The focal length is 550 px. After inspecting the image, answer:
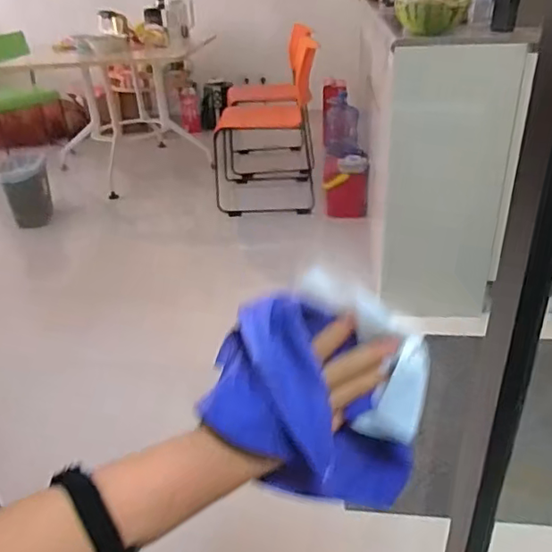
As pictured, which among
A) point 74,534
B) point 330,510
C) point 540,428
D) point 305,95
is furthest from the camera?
point 305,95

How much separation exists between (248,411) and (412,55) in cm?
138.6

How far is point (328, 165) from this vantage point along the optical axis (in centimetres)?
270.3

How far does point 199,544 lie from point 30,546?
862 mm

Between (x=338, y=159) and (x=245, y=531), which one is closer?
(x=245, y=531)

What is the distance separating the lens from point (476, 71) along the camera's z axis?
1.501 metres

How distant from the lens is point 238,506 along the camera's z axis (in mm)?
1121

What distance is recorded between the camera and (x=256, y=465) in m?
0.434

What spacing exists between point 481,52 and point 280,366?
1.378 m

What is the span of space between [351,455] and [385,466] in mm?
31

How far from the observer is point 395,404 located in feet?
1.369

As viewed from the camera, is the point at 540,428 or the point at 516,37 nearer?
the point at 540,428

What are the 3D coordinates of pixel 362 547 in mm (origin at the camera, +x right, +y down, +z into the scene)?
(167, 526, 1068)

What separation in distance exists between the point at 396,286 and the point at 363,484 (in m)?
1.362

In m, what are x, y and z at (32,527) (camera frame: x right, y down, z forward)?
(-0.149, 0.154, 0.338)

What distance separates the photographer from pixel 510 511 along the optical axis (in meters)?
1.249

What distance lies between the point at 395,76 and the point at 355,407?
4.393 ft

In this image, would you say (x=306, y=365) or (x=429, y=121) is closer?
(x=306, y=365)

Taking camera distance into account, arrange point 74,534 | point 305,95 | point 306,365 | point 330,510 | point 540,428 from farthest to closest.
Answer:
point 305,95 → point 540,428 → point 330,510 → point 306,365 → point 74,534

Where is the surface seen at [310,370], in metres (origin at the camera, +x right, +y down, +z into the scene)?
(0.026, 0.071, 0.413)

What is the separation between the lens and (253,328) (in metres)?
0.400

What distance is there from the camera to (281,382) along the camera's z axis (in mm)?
404

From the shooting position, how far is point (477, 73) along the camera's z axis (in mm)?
1503
